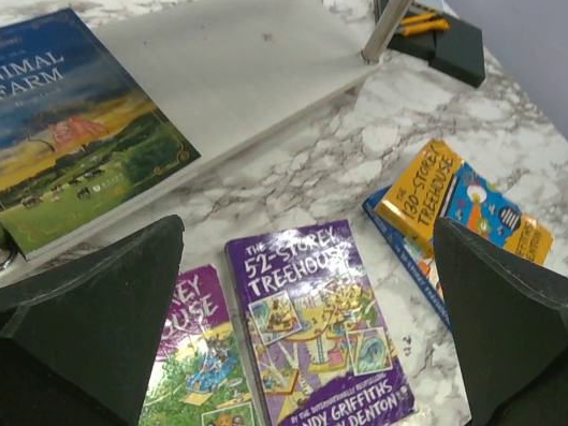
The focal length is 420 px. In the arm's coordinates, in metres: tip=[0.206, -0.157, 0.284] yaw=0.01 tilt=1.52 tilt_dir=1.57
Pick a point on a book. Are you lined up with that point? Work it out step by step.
Book: at (321, 348)
Where the gripper would land if lowered vertically: (215, 370)
Offset right in the image ≈ 0.091 m
Offset up in the image ≈ 0.027 m
Image right, in the arm's axes = (cos(yaw), sin(yaw)) = (cos(0.01), sin(0.01)) = (1.000, 0.010)
Image up, in the arm's axes = (-sin(yaw), cos(yaw)) = (-0.010, 1.000)
Move = offset right * image right + offset up * image up = 0.091 * (1.000, 0.010) + 0.027 * (-0.010, 1.000) = (0.091, 0.028) m
New position = tip + move = (0.206, -0.157) + (0.091, 0.028) = (0.297, -0.129) m
Distance to move = sqrt(0.091^2 + 0.028^2) = 0.095 m
Lined up (within 0.02 m)? 0.095 >= 0.02, so no
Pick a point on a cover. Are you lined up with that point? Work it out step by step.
Cover: at (76, 141)
Where the gripper would land if lowered vertically: (215, 370)
Offset right in the image ≈ -0.144 m
Offset up in the image ≈ 0.149 m
Image right, in the arm's axes = (cos(yaw), sin(yaw)) = (cos(0.01), sin(0.01)) = (1.000, 0.010)
Image up, in the arm's axes = (-sin(yaw), cos(yaw)) = (-0.010, 1.000)
Move = offset right * image right + offset up * image up = -0.144 * (1.000, 0.010) + 0.149 * (-0.010, 1.000) = (-0.145, 0.148) m
New position = tip + move = (0.206, -0.157) + (-0.145, 0.148) = (0.061, -0.009) m
Distance to move = sqrt((-0.145)^2 + 0.148^2) = 0.207 m
Lined up (within 0.02 m)? 0.207 >= 0.02, so no
